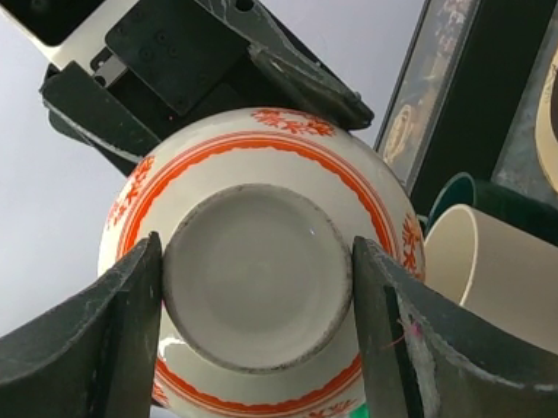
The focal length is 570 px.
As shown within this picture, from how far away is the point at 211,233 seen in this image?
0.476 feet

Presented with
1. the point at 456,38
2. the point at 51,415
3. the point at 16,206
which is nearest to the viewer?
the point at 51,415

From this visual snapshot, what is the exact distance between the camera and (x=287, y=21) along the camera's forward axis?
2.991ft

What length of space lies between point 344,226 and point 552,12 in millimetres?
550

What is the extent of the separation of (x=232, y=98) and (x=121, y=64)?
0.051m

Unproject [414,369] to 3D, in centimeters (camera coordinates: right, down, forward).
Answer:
(2.0, 2.3, 8.4)

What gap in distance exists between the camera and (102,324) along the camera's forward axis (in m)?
0.093

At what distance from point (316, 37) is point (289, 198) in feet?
2.707

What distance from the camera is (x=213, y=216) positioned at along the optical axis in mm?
144

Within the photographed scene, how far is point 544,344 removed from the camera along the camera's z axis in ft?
1.057

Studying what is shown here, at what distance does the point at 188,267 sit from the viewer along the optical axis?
0.144 meters

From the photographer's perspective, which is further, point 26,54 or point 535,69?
point 26,54

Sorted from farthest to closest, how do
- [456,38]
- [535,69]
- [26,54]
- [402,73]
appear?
[26,54], [402,73], [456,38], [535,69]

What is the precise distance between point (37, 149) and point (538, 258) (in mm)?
862

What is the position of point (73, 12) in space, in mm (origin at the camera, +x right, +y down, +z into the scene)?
(-94, -90, 252)

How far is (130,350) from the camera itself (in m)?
0.102

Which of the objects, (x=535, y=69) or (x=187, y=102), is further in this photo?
(x=535, y=69)

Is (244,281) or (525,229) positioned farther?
(525,229)

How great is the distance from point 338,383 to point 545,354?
0.307 feet

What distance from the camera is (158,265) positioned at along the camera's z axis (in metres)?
0.132

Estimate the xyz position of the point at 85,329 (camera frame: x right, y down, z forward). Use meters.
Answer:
(-0.030, 0.018, 0.088)

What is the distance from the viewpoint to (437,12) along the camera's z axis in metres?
0.744

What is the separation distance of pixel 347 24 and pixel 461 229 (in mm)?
623
